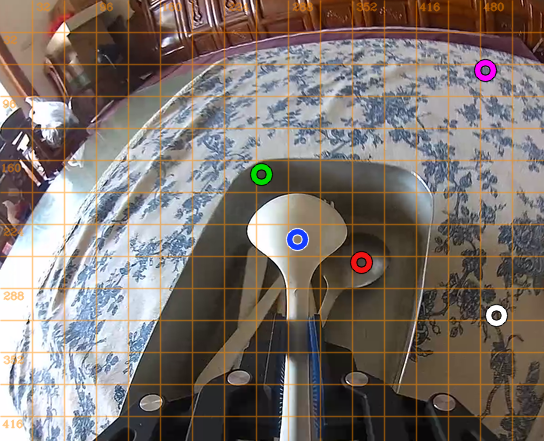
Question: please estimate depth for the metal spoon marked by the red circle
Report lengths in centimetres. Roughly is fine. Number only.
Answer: 17

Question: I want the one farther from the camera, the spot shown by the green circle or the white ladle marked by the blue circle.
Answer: spot shown by the green circle

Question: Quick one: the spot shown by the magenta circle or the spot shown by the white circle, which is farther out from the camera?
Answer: spot shown by the magenta circle

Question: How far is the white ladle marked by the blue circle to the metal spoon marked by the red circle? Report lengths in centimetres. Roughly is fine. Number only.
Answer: 6

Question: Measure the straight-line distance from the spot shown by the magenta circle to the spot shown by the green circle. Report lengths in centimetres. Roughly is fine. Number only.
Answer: 39

